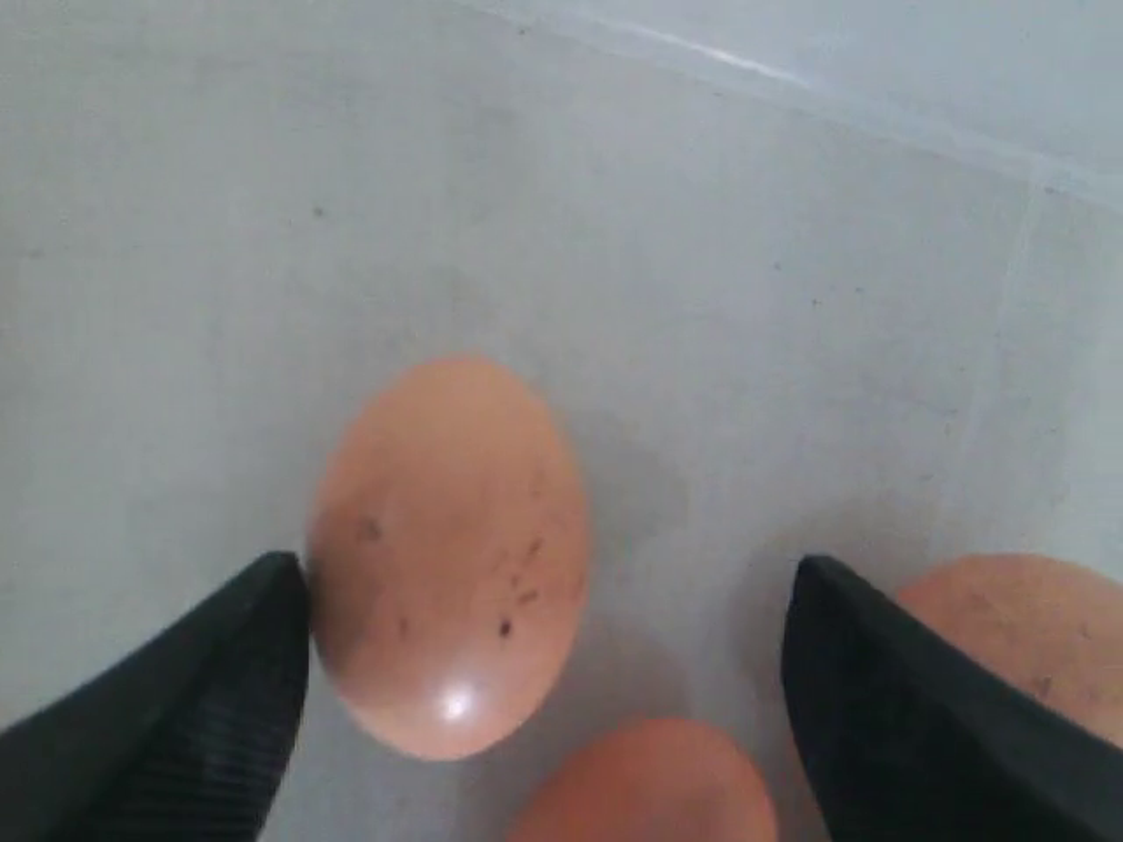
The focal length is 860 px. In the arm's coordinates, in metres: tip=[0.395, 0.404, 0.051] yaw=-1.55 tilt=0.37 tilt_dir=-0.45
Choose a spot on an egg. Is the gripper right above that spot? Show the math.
Egg: at (446, 553)
Going straight down, the gripper lands at: (550, 607)
Error right in the image ≈ -0.015 m
Error up in the image ≈ 0.008 m
Image right, in the arm's axes = (cos(yaw), sin(yaw)) = (cos(-1.55), sin(-1.55)) = (0.021, -1.000)
Image up, in the arm's axes = (-sin(yaw), cos(yaw)) = (1.000, 0.021)
Move = error right × image right + error up × image up = -0.015 × (0.021, -1.000) + 0.008 × (1.000, 0.021) = (0.008, 0.015) m
Goal = tip + move = (0.395, 0.404) + (0.008, 0.015) = (0.403, 0.419) m
Distance to move = √(0.008² + 0.015²) = 0.017 m
Lined up (within 0.02 m)? 0.017 < 0.02, so yes
